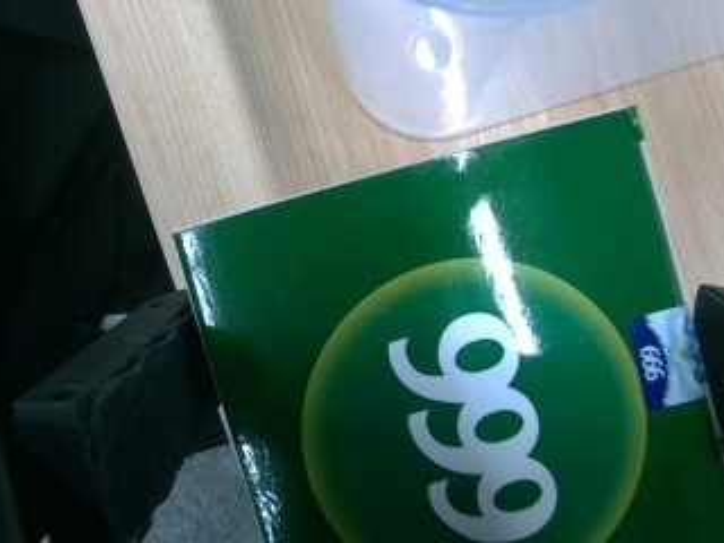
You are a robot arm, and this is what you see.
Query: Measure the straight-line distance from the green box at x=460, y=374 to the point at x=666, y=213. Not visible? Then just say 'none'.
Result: About 11.1 centimeters
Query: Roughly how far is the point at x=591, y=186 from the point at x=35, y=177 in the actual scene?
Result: About 20.2 centimeters
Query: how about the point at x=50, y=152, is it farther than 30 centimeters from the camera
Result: No
